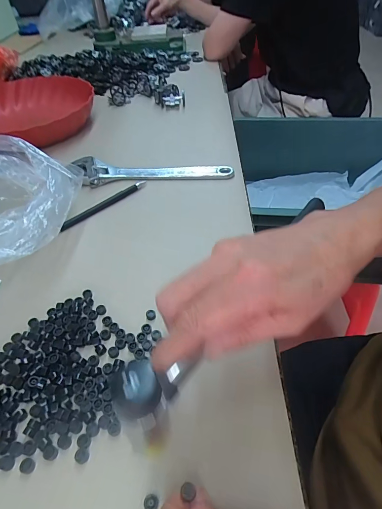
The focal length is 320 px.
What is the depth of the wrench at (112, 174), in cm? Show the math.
Edges: (83, 172), (233, 172)
Physical span parallel to the image plane ≈ 21.9 cm
Span in the image = 233 - 83 = 150 px
Depth = focal length · physical span / span in the image = 320 · 21.9 / 150 = 46.7 cm
